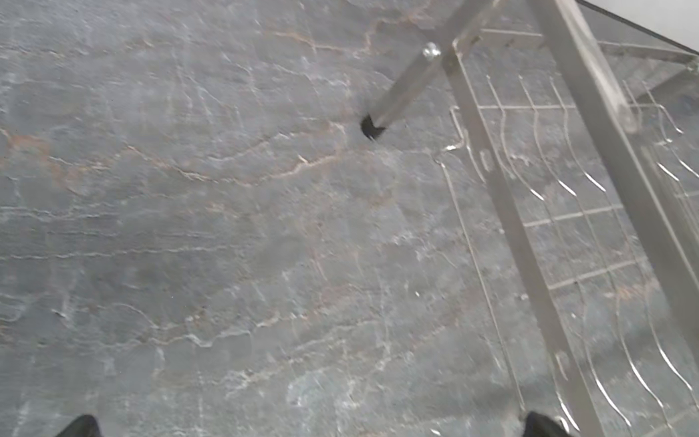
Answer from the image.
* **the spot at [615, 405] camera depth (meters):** 0.34
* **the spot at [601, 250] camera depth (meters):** 0.39
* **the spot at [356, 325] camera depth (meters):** 0.26
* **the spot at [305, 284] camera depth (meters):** 0.26
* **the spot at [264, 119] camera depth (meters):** 0.28
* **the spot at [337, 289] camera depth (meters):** 0.27
